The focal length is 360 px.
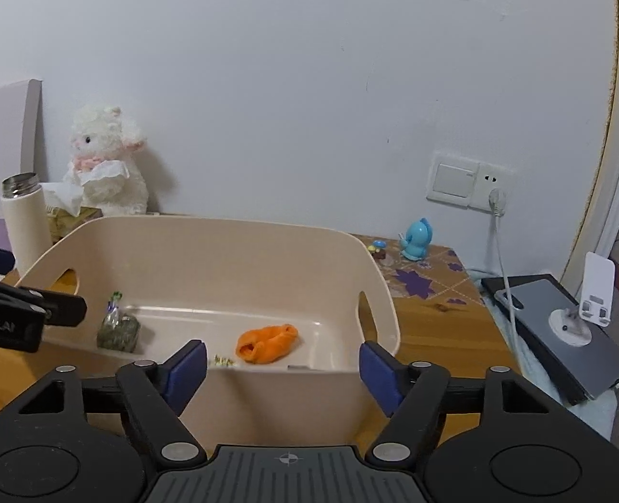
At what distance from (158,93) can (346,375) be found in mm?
583

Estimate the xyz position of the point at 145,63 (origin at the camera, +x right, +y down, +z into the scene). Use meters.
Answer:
(-0.288, -0.342, 0.530)

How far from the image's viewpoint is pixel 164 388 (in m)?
0.093

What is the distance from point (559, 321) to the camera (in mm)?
527

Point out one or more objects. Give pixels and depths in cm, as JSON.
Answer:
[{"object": "orange cloth", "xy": [267, 343], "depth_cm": 34.3}, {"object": "bin", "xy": [214, 240], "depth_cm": 37.1}, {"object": "seed bag", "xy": [118, 333], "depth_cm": 31.6}]

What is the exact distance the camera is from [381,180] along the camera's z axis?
24.62 inches

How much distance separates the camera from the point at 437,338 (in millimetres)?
419

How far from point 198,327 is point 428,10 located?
23.50 inches

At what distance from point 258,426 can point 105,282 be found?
0.257 m

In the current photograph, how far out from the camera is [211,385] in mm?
192

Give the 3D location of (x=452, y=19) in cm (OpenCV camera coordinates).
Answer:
(24.7, -39.4, 48.2)

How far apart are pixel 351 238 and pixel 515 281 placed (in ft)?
1.538

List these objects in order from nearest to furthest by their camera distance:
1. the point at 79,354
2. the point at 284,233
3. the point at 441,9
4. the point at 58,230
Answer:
the point at 79,354 → the point at 284,233 → the point at 58,230 → the point at 441,9

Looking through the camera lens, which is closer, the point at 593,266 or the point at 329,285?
the point at 329,285

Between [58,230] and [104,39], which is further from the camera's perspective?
[104,39]

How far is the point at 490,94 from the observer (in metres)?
0.538

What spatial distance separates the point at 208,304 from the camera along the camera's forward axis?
40.1 centimetres

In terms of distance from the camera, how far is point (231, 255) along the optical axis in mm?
379
